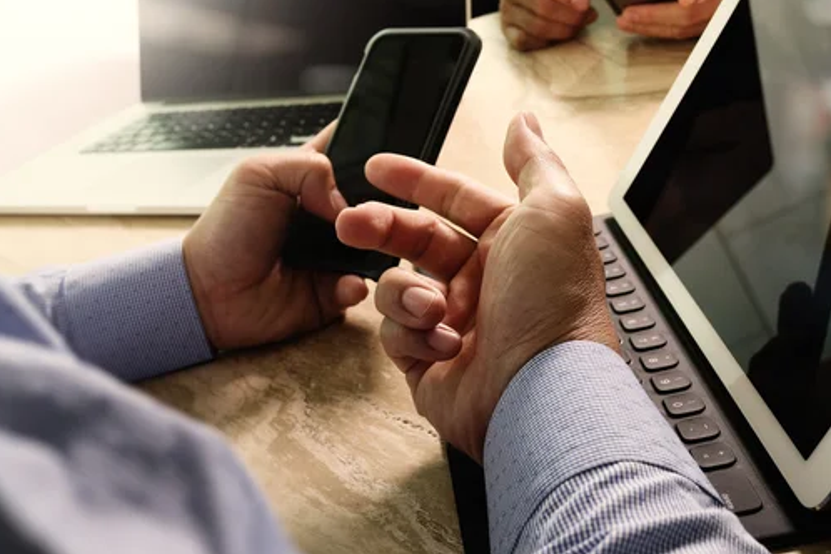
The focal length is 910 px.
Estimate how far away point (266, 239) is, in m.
0.52
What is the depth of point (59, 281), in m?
0.52
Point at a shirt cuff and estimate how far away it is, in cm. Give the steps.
Location: (569, 434)
Edge pixels: (488, 488), (641, 387)
Apparent span = sqrt((641 - 488)^2 + (488 - 387)^2) = 183 px
Real span: about 7.5 cm
Depth = focal length * real span / apparent span = 910 * 7.5 / 183 = 37.3 cm
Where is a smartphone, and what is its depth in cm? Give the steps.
Location: (386, 125)
Edge pixels: (312, 266), (443, 29)
Apparent span = sqrt((443 - 312)^2 + (266 - 29)^2) = 271 px
Real span: about 15.4 cm
Depth = focal length * real span / apparent span = 910 * 15.4 / 271 = 51.7 cm
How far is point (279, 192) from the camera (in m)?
0.51
